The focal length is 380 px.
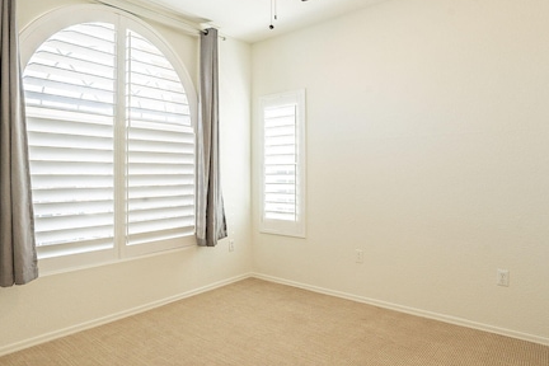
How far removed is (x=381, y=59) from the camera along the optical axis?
363 cm

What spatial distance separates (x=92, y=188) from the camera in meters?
3.04

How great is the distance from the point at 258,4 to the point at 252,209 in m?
2.31

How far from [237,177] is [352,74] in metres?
1.72

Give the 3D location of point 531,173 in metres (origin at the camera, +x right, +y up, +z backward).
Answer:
(1.91, 0.08, -2.94)

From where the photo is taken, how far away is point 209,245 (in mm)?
3890

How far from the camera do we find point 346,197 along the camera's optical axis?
388 cm

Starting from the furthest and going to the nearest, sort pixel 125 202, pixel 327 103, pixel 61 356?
1. pixel 327 103
2. pixel 125 202
3. pixel 61 356

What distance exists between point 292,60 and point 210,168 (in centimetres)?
155

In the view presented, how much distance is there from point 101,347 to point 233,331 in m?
0.99

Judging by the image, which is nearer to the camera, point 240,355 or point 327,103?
point 240,355

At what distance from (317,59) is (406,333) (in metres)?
2.75

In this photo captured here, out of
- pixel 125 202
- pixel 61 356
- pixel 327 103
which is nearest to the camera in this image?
pixel 61 356

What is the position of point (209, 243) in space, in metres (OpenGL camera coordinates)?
(-0.68, -0.62, -3.89)

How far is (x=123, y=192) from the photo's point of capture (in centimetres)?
330

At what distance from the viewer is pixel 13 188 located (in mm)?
2484

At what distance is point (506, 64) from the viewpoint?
3.01m

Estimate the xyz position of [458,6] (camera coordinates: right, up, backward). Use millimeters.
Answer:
(1526, 1474, -3214)

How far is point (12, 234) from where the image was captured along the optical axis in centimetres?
249

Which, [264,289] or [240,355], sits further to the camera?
[264,289]

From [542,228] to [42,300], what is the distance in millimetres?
3767

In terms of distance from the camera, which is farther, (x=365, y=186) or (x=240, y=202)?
(x=240, y=202)

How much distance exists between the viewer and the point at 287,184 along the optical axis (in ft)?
14.0
